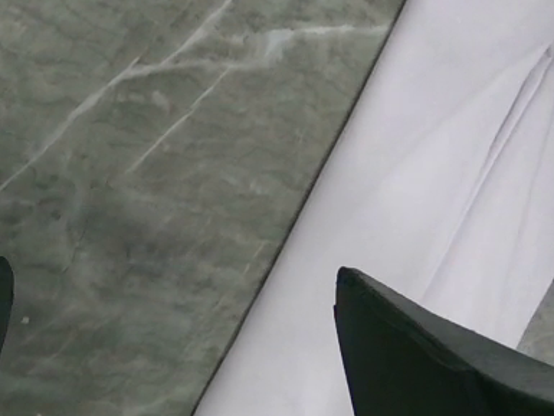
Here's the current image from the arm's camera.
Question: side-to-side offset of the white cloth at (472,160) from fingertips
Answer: right by 158 mm

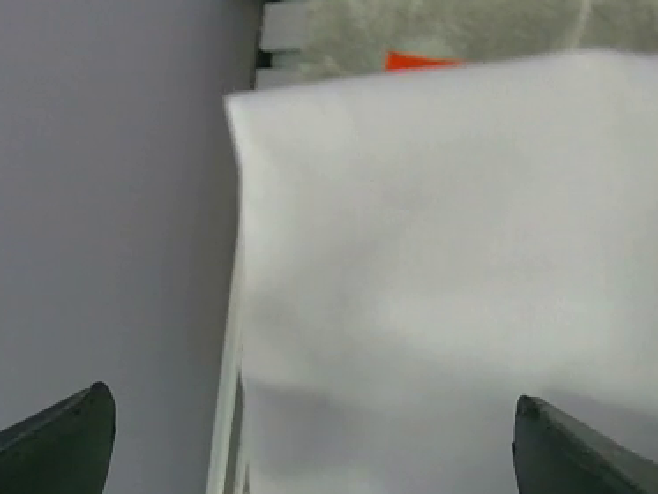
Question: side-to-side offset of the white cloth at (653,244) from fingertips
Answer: right by 79 mm

